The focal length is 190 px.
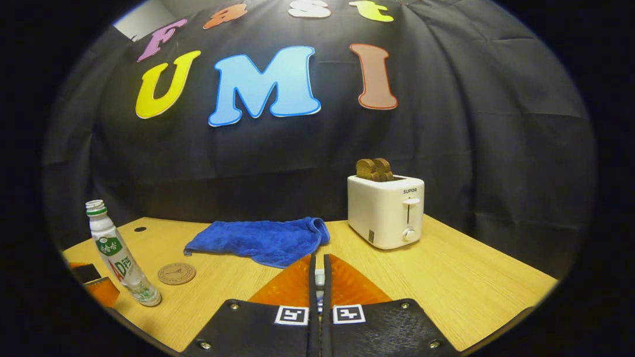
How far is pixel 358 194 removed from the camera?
1.468 ft

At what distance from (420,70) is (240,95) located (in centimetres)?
72.7

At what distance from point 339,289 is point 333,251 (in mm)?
313

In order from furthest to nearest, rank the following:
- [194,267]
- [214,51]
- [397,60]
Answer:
1. [397,60]
2. [214,51]
3. [194,267]

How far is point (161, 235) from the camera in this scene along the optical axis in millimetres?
435

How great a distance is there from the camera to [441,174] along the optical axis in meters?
0.571

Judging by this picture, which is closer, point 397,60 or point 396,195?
point 396,195

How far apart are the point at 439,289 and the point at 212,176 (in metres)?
0.669

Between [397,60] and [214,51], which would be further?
[397,60]

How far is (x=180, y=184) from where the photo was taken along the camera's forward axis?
20.88 inches

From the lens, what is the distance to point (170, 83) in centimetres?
44.6

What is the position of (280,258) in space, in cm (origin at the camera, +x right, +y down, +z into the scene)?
(-7.6, 18.7, 34.5)

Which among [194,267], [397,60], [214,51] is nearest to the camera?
[194,267]

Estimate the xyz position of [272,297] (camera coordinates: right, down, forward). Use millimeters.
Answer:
(-24, 73, 79)

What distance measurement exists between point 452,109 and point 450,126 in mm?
79

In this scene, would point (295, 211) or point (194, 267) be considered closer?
point (194, 267)

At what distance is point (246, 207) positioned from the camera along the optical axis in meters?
0.568

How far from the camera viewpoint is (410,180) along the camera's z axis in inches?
14.14

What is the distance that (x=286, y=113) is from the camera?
536mm

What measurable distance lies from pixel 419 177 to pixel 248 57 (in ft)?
2.639

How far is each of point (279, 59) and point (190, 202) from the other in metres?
0.656

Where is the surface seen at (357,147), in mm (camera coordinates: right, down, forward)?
(132, -116, 587)

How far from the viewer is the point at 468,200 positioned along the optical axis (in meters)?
0.487
